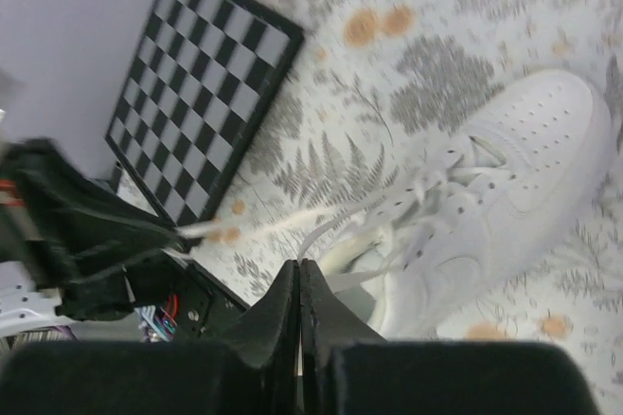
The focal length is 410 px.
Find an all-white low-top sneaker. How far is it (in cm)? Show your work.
Pixel: (462, 223)
Edge pixels: (369, 294), (607, 106)
Apparent size = sqrt((607 - 369)**2 + (294 - 106)**2) = 303 px
Actual size ~ 20.9 cm
Depth = focal length * actual size / apparent size = 410 * 20.9 / 303 = 28.3 cm
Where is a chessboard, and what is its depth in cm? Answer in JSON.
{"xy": [220, 45], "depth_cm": 52.1}
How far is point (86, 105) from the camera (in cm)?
70.4
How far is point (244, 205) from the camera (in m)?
0.513
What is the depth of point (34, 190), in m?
0.268
